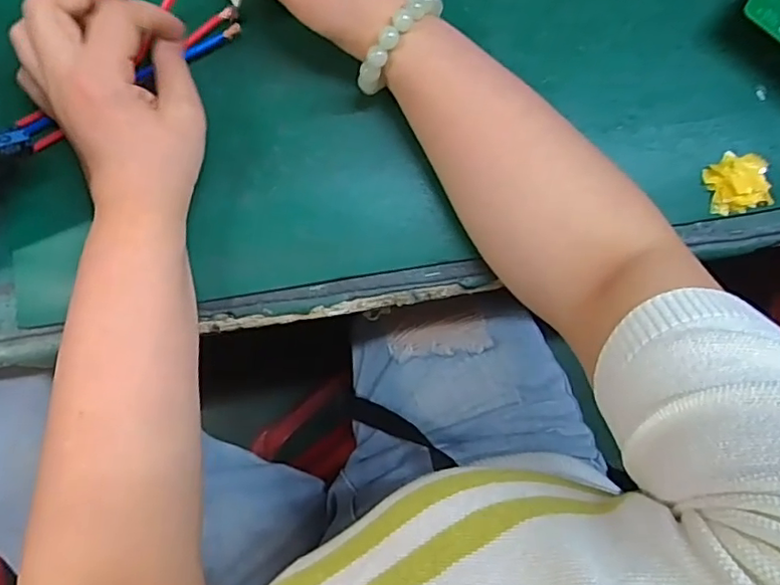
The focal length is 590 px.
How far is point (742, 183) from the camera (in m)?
0.399
